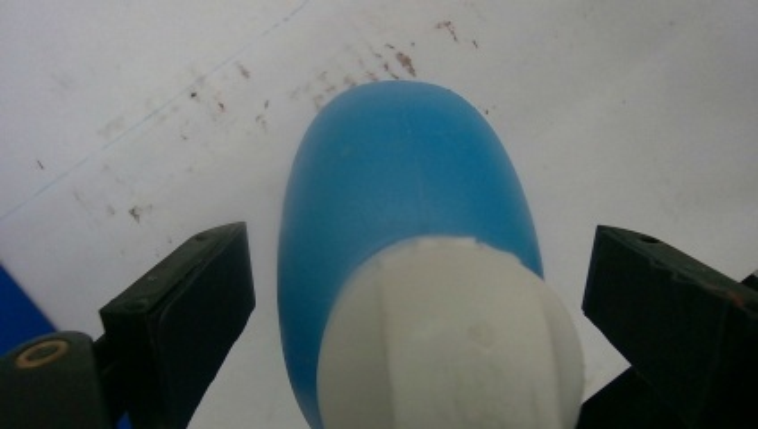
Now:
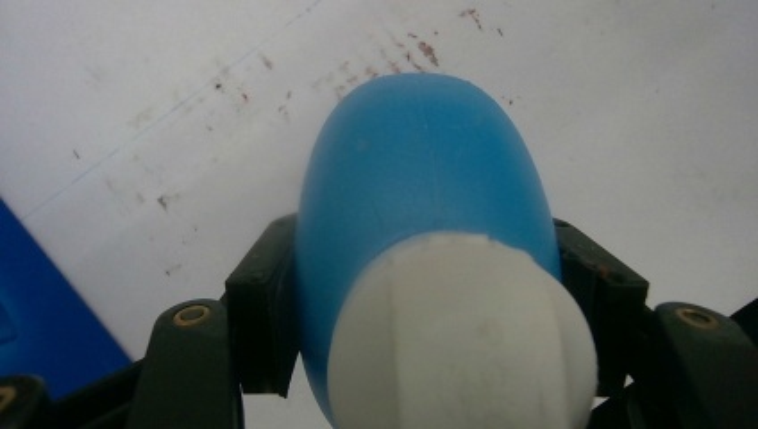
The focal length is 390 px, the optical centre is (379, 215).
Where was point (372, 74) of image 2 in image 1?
[351, 83]
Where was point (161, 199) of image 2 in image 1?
[133, 210]
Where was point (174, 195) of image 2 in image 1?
[147, 206]
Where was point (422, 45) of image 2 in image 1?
[400, 56]
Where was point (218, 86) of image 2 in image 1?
[194, 95]
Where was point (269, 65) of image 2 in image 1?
[246, 74]
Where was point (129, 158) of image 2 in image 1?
[99, 168]
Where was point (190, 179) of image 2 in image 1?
[164, 190]
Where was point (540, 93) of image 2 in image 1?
[515, 103]
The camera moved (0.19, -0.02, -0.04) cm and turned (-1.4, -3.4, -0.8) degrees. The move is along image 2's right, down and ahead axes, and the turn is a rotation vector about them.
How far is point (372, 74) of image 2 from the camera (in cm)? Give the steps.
Same point in image 1: (351, 83)
Lens distortion: small
Corrected for the turn = (351, 83) rotated by (1.4, 3.4, 0.8) degrees = (376, 72)
Parallax in x = 376 - 372 = 4 px, too small to triangulate
Depth: about 22.9 cm
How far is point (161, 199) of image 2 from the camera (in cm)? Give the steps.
Same point in image 1: (133, 210)
Lens distortion: small
Corrected for the turn = (133, 210) rotated by (1.4, 3.4, 0.8) degrees = (164, 198)
Parallax in x = 164 - 161 = 3 px, too small to triangulate
Depth: about 23.1 cm
